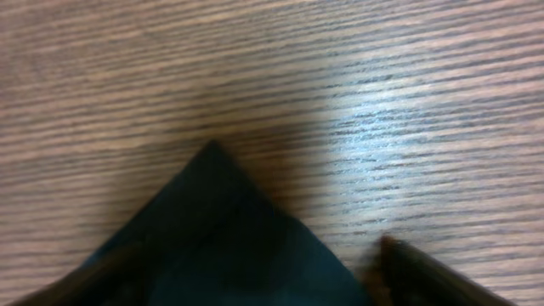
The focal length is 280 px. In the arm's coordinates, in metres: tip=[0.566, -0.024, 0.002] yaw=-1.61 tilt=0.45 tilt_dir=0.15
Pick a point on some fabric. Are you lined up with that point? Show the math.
Fabric: pixel (239, 256)
Going straight down, the gripper lands at: (269, 251)
Offset right in the picture ≈ -0.010 m
Offset up in the picture ≈ -0.001 m
Picture right, in the arm's axes = (cos(yaw), sin(yaw)) = (cos(-1.61), sin(-1.61)) = (-0.039, -0.999)
Picture up, in the arm's axes = (-sin(yaw), cos(yaw)) = (0.999, -0.039)
Move = offset right × picture right + offset up × picture up = -0.010 × (-0.039, -0.999) + (-0.001) × (0.999, -0.039) = (-0.001, 0.010) m
Goal = tip + move = (0.566, -0.024) + (-0.001, 0.010) = (0.565, -0.014) m
Length of the move = √((-0.001)² + 0.010²) = 0.010 m
Lined up (within 0.02 m)? 0.010 < 0.02, so yes
